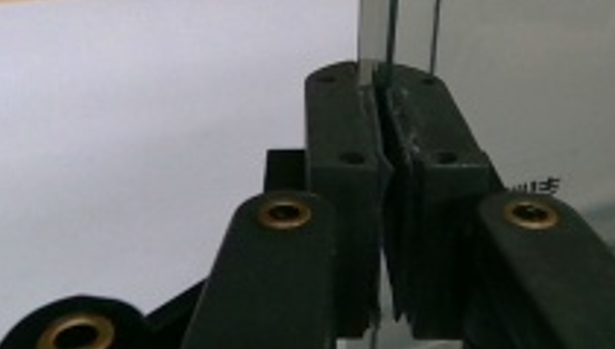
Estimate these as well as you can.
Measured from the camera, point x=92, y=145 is 18.0 cm away.
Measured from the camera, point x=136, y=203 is 17.5 cm away.
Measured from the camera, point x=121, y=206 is 17.4 cm away.
